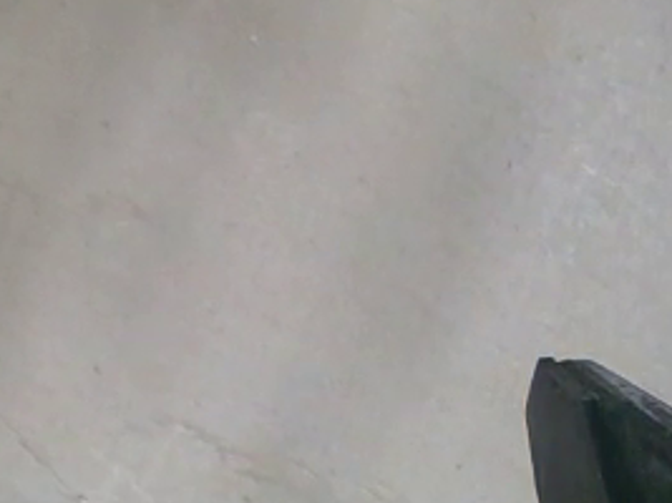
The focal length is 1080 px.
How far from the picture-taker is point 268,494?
350mm

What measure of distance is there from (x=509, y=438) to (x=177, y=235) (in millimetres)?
127

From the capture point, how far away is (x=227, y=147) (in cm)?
36.6

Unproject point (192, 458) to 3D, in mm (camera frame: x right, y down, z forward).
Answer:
(-48, 68, 356)

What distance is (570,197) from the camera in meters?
0.339

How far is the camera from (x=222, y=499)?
353 millimetres

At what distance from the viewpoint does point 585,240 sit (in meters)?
0.336

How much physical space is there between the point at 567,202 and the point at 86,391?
0.560 ft

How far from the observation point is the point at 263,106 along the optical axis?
0.365 metres

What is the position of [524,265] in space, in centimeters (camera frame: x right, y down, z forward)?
(5.8, 0.4, 34.0)

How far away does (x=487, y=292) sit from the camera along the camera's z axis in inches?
13.44

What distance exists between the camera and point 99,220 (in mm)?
374

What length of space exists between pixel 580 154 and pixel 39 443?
0.669ft

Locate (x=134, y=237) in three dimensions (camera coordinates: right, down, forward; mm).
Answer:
(-70, -5, 370)

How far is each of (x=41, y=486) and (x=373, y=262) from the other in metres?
0.137

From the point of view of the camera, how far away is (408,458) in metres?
0.341

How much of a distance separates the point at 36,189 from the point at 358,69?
123 millimetres
